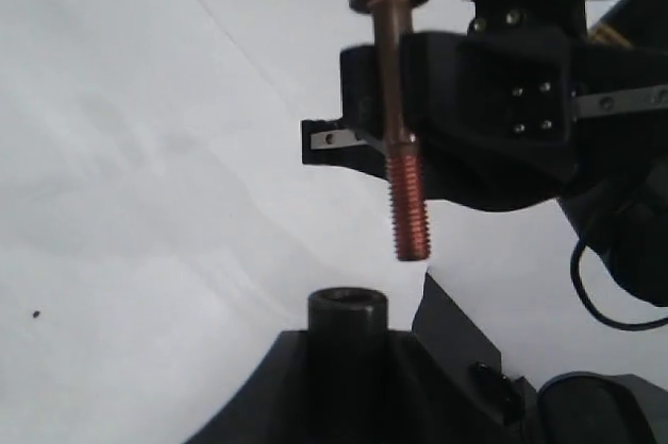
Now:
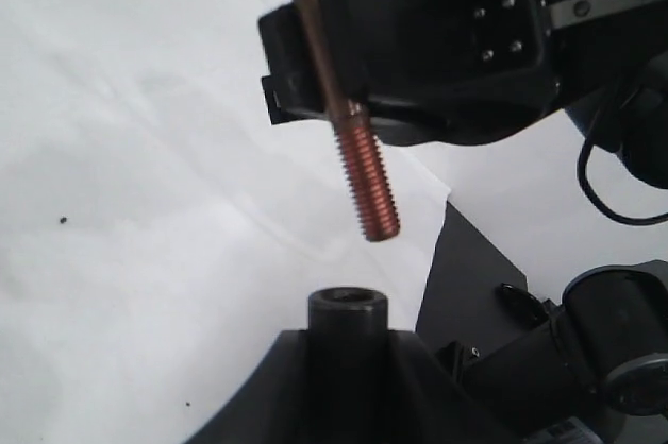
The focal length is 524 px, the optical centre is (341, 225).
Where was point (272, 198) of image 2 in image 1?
[251, 276]
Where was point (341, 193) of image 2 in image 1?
[320, 268]
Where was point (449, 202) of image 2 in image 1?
[428, 274]
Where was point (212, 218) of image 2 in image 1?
[189, 301]
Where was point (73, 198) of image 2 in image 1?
[50, 286]
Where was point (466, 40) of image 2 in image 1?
moved
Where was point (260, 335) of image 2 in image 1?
hidden
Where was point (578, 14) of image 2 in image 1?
moved
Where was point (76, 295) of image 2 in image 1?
[43, 396]
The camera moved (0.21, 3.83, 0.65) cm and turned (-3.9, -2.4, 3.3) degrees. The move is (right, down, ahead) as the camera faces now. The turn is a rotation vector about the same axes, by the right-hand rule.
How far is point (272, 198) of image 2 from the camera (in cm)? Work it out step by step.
Same point in image 1: (251, 276)
Lens distortion: small
Corrected for the turn = (251, 276) rotated by (3.9, 2.4, -3.3) degrees = (276, 244)
Parallax in y = 244 - 198 = 46 px
Pixels from centre = 244 - 225 = 19 px
Depth = (focal length * move down - pixels from centre * move ahead) / parallax = (524 * 3.83 - 19 * 0.65) / 46 = (2006.92 - 12.35) / 46 = 1994.57 / 46 = 43.4 cm
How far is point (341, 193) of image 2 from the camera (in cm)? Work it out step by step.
Same point in image 1: (320, 268)
Lens distortion: small
Corrected for the turn = (320, 268) rotated by (3.9, 2.4, -3.3) degrees = (343, 233)
Parallax in y = 233 - 193 = 40 px
Pixels from centre = 233 - 225 = 8 px
Depth = (focal length * move down - pixels from centre * move ahead) / parallax = (524 * 3.83 - 8 * 0.65) / 40 = (2006.92 - 5.2) / 40 = 2001.72 / 40 = 50.0 cm
